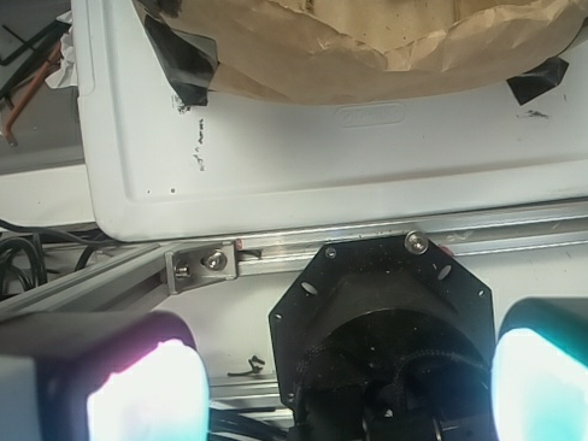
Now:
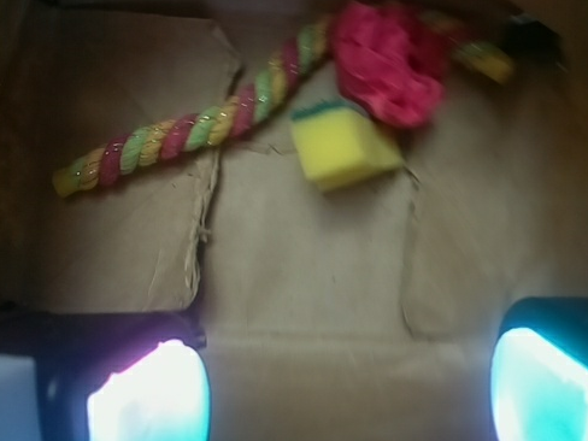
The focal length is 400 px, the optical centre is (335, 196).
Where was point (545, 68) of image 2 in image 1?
out of view
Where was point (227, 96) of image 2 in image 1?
out of view
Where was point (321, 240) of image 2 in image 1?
[390, 9]
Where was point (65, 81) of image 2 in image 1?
out of view
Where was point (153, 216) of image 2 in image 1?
[271, 8]
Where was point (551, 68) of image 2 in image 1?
out of view
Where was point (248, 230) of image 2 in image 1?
[338, 9]
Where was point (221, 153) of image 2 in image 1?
out of view
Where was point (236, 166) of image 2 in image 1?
out of view
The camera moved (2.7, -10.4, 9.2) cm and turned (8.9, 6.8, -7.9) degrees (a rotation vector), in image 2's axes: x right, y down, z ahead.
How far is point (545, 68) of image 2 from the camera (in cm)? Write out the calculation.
In image 1: out of view, so can't triangulate
Depth: about 20.3 cm
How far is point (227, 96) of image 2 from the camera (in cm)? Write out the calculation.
In image 1: out of view, so can't triangulate
Depth: about 19.8 cm
